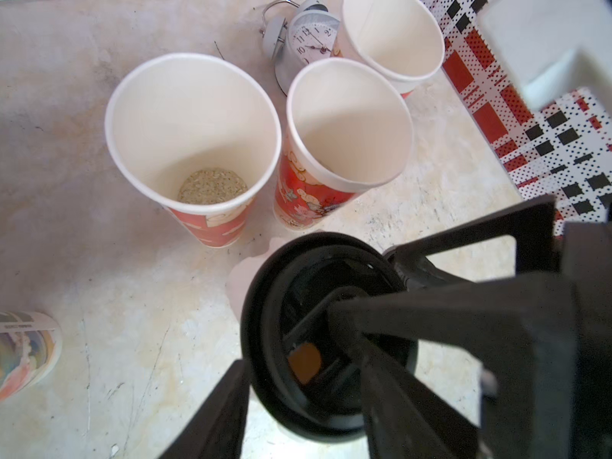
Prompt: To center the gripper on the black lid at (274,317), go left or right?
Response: Pretty sure it's left.

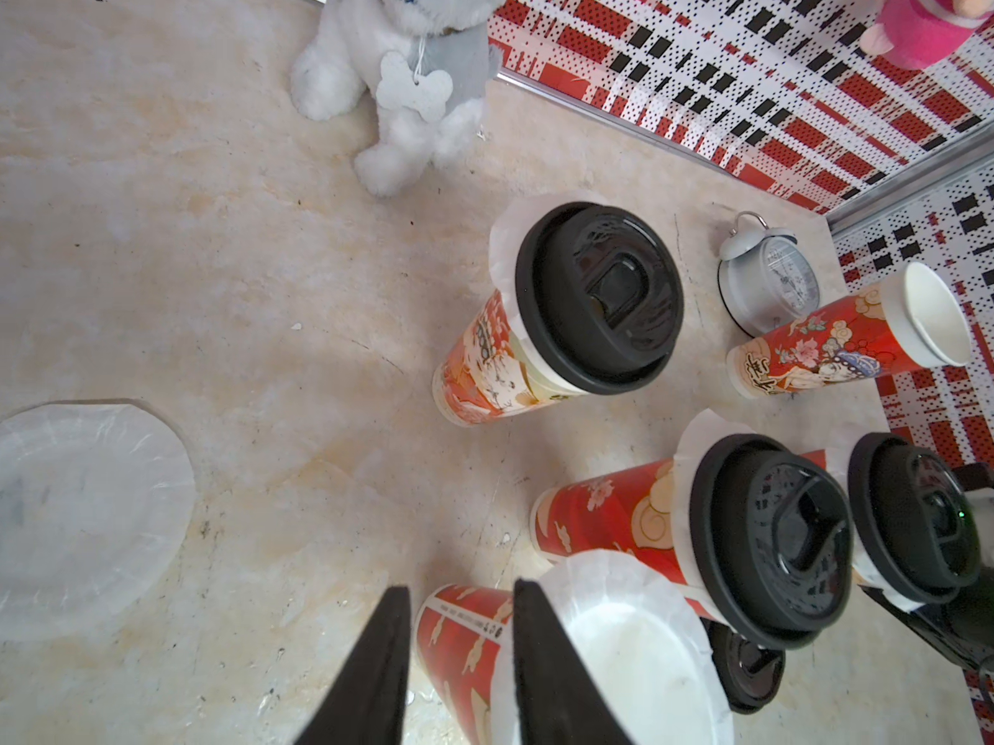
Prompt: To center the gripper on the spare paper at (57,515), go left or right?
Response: Pretty sure it's left.

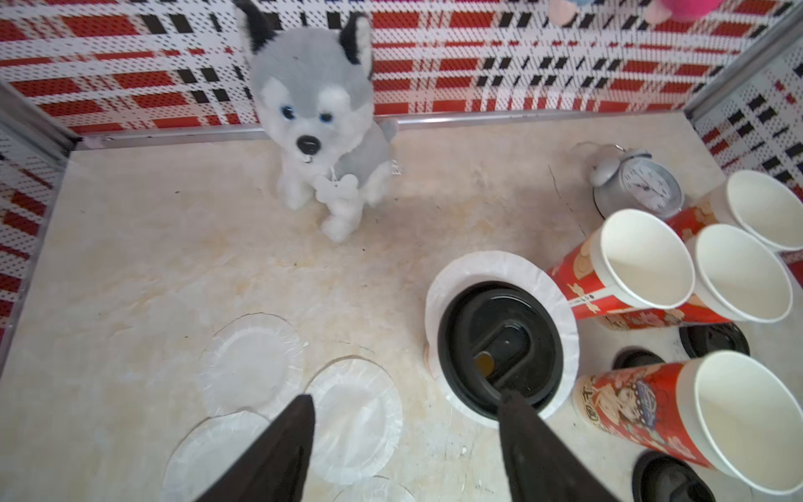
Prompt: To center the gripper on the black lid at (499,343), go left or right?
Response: Pretty sure it's right.

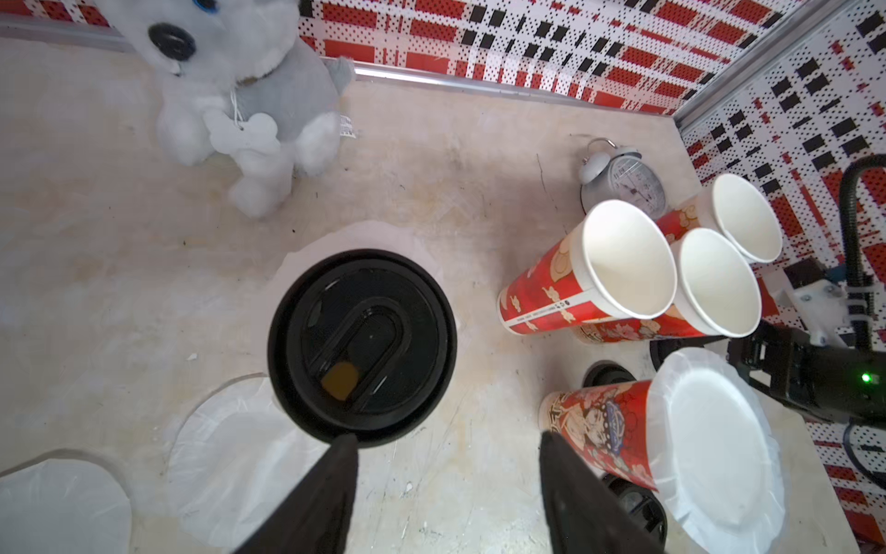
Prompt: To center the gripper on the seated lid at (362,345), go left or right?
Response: Pretty sure it's left.

